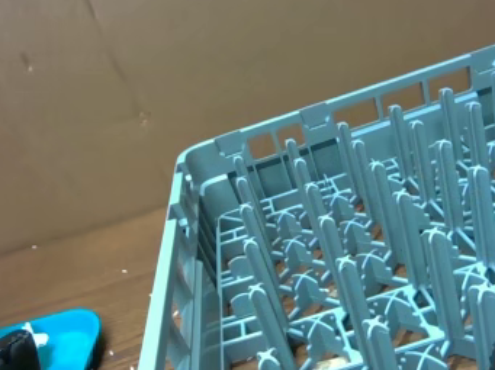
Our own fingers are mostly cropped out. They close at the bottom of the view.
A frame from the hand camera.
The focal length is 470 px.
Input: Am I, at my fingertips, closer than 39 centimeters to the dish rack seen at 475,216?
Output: yes
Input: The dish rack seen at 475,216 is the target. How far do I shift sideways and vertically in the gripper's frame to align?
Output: right by 14.7 centimeters / down by 8.5 centimeters
